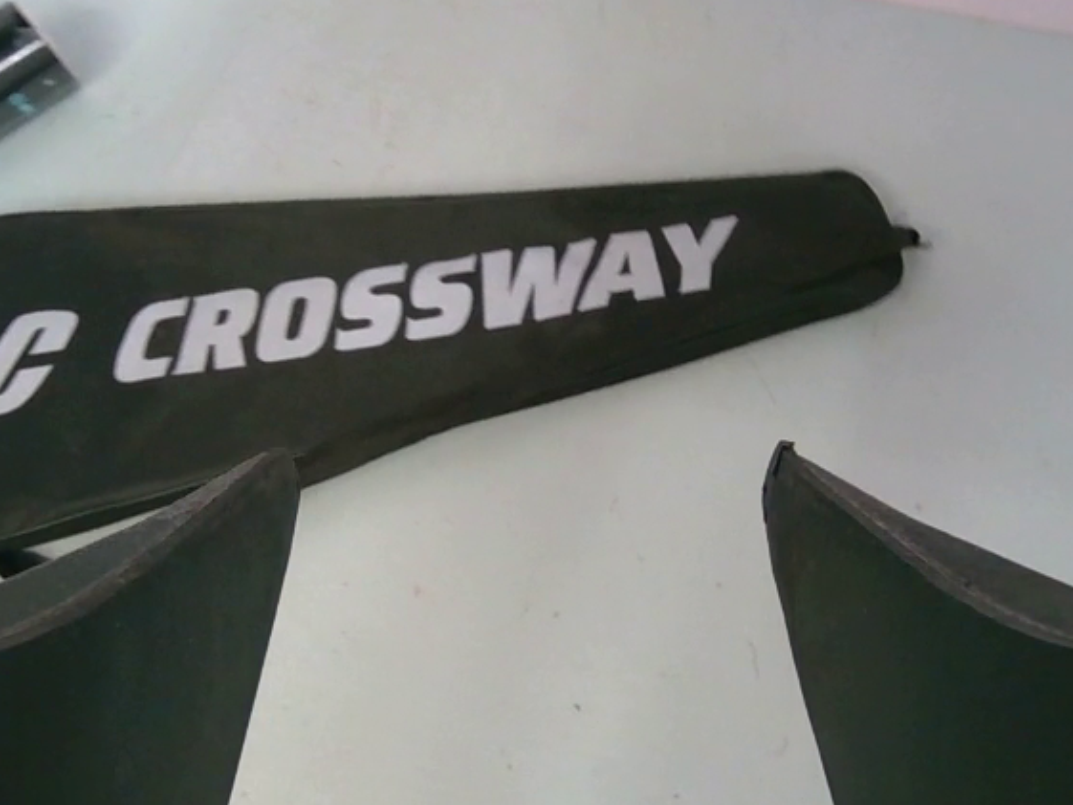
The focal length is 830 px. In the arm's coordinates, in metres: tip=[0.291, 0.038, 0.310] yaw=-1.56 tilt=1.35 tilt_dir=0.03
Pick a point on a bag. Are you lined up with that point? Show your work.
Bag: at (60, 358)
Going straight down, the gripper lands at: (579, 672)
Offset right in the image ≈ -0.306 m
Offset up in the image ≈ 0.177 m
Image right, in the arm's axes = (cos(yaw), sin(yaw)) = (cos(-1.56), sin(-1.56)) = (0.011, -1.000)
Image up, in the arm's axes = (-sin(yaw), cos(yaw)) = (1.000, 0.011)
Move = offset right · image right + offset up · image up = -0.306 · (0.011, -1.000) + 0.177 · (1.000, 0.011) = (0.174, 0.308) m
Goal = tip + move = (0.291, 0.038) + (0.174, 0.308) = (0.465, 0.346) m
Length of the move = √(0.174² + 0.308²) = 0.354 m
Lined up (within 0.02 m)? 0.354 ≥ 0.02, so no
